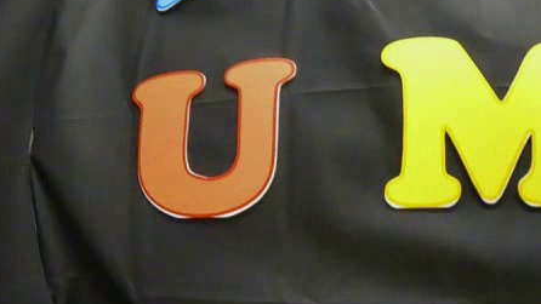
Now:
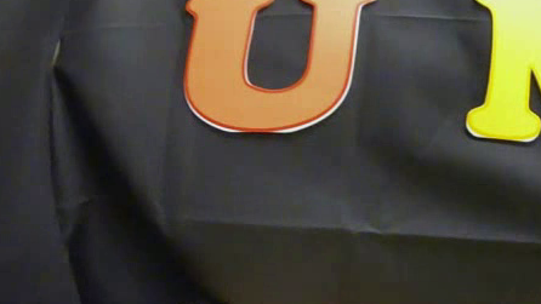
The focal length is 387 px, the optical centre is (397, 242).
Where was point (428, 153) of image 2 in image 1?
[353, 228]
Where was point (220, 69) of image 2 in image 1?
[165, 159]
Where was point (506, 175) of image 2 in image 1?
[430, 242]
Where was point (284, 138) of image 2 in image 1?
[225, 222]
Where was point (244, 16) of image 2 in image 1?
[180, 104]
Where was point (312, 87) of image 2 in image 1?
[243, 173]
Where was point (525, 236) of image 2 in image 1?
[457, 298]
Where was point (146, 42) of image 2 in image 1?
[103, 135]
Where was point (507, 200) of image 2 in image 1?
[434, 265]
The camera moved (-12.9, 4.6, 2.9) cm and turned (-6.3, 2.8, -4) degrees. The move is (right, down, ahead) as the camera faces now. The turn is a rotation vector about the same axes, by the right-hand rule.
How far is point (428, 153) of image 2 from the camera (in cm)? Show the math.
In image 1: (353, 228)
Lens distortion: too large to triangulate
Depth by eye: about 50.8 cm
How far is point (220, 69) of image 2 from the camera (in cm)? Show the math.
In image 1: (165, 159)
Lens distortion: too large to triangulate
Depth by eye: about 46.3 cm
